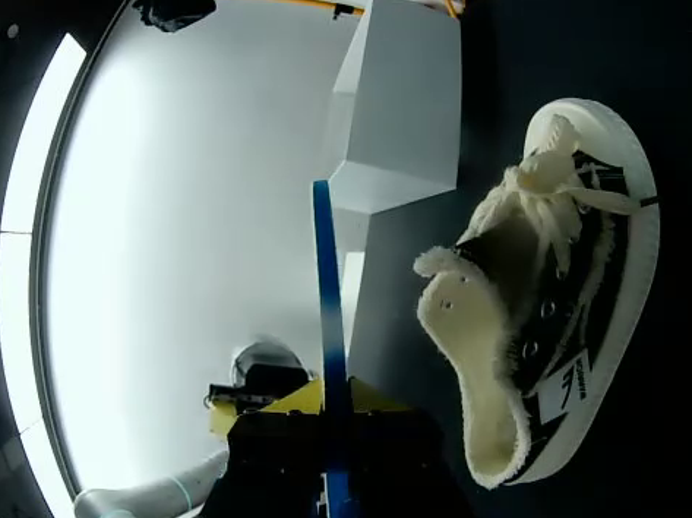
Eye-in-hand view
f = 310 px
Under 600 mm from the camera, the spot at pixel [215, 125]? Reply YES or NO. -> NO
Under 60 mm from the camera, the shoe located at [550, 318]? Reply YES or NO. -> NO
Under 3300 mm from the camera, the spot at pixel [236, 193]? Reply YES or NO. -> YES
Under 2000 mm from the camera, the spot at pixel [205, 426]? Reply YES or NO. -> YES
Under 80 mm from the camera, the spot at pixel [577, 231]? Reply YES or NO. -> NO
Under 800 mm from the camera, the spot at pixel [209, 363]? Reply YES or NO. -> NO
